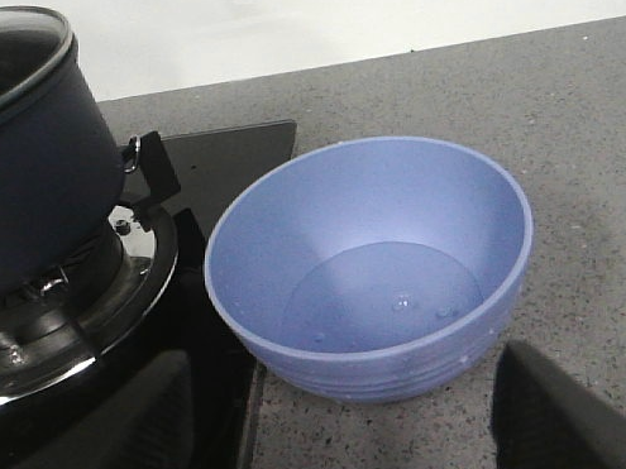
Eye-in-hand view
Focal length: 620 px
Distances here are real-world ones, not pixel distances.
What distance separates the point at x=15, y=401 from the point at x=507, y=243? -> Going straight from the point at x=15, y=401 to the point at x=507, y=243 covers 26.6cm.
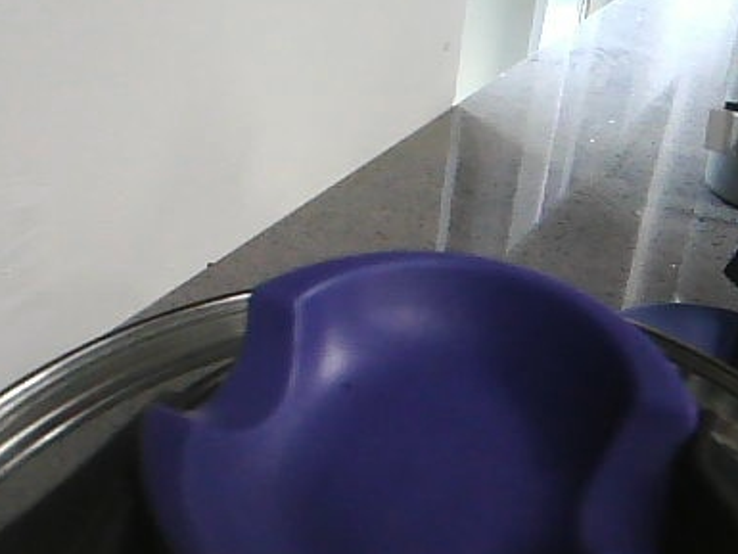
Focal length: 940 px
What distance separates the point at x=211, y=156 from the point at x=127, y=470? -> Going straight from the point at x=211, y=156 to the point at x=127, y=470 covers 47.7cm.
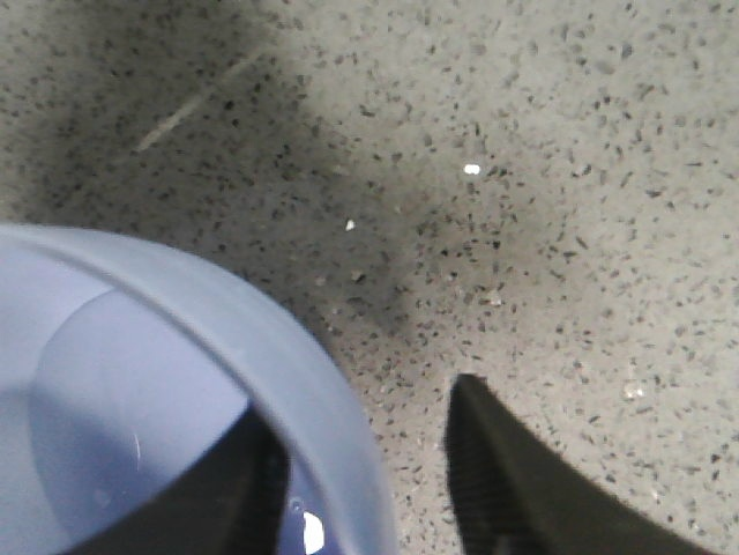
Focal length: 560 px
What distance separates the point at x=90, y=242 from the point at x=310, y=274? -> Going straight from the point at x=90, y=242 to the point at x=310, y=274 covers 7.0cm.
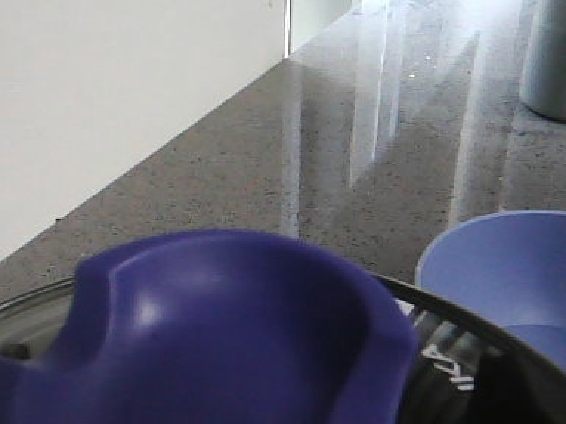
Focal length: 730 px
What distance separates the point at x=123, y=167 from the point at x=424, y=408? -> Going straight from the point at x=123, y=167 to the point at x=424, y=408 covers 41.8cm.
